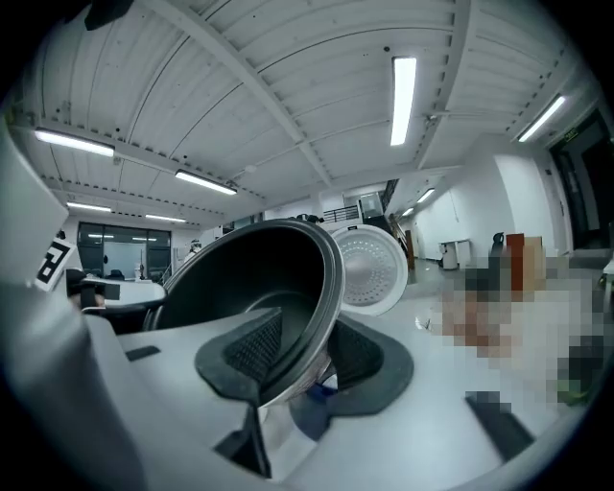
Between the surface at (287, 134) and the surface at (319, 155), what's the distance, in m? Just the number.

0.77

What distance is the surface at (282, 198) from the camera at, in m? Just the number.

3.75

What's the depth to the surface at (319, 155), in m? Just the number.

2.39

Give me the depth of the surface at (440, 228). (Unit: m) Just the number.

3.60

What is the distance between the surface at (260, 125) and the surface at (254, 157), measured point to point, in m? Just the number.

0.72

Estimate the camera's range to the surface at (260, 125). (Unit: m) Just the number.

1.58

